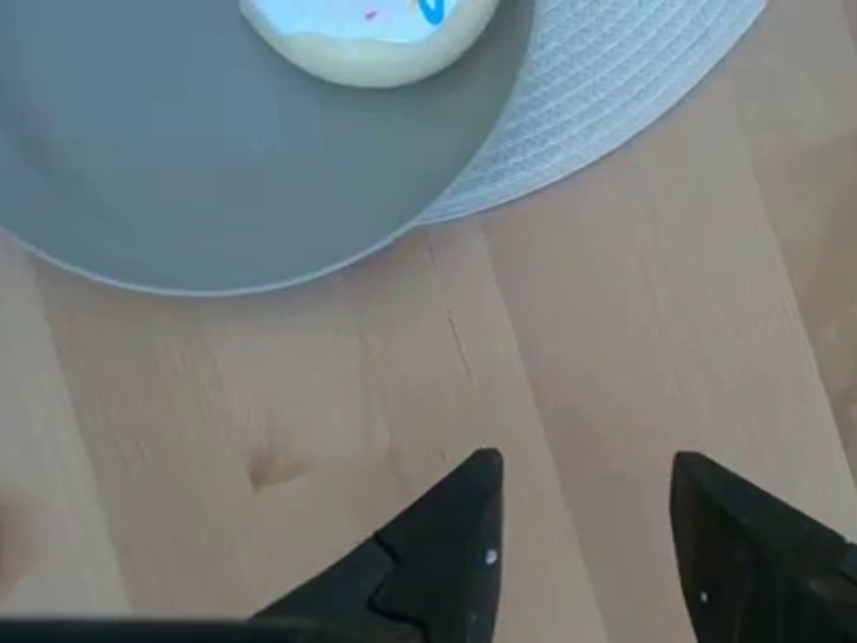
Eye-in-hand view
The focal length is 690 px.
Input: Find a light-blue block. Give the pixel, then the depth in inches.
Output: not in the image
Input: Find a grey plate and give the pixel.
Output: (x=128, y=194)
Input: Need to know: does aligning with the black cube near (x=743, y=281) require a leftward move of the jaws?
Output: black cube not visible
